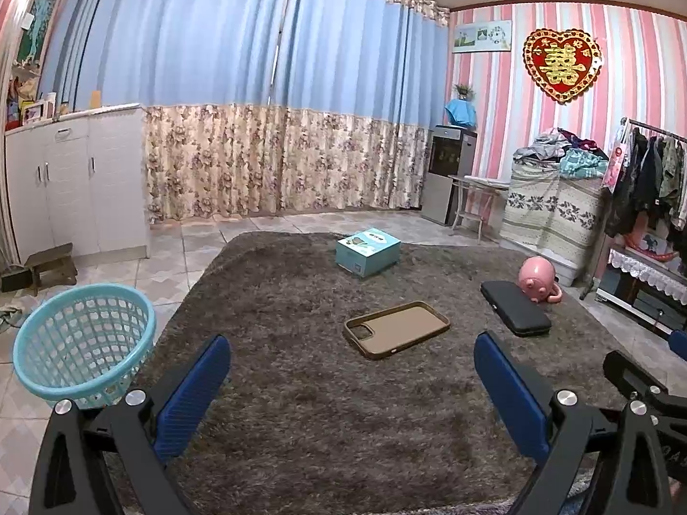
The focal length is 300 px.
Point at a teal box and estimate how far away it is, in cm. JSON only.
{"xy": [366, 251], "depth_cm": 52.9}
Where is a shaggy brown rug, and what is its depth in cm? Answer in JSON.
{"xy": [301, 404], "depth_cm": 26.6}
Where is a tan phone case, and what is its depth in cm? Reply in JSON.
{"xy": [396, 330], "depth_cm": 39.8}
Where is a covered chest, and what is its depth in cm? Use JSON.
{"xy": [553, 216], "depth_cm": 184.5}
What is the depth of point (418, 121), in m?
2.916
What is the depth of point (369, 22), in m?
2.248
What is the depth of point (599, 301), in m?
1.634
